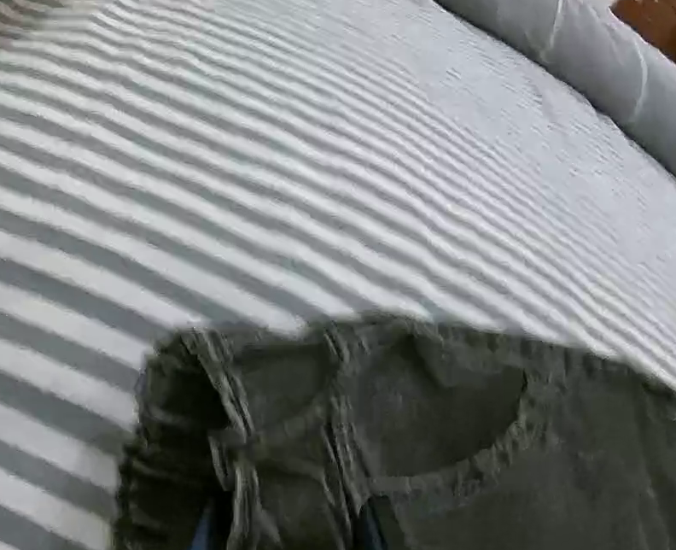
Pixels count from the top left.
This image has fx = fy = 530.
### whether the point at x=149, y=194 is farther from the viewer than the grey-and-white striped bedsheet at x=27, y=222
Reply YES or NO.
YES

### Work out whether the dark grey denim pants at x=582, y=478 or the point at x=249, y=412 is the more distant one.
The dark grey denim pants at x=582, y=478 is the farther one.

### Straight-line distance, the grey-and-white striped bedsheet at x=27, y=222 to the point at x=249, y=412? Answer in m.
roughly 0.095 meters

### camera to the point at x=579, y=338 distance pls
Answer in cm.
25.5 centimeters or so.

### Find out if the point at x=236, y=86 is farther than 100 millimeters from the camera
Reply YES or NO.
YES

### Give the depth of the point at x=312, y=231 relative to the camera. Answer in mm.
Looks like 202 millimeters.

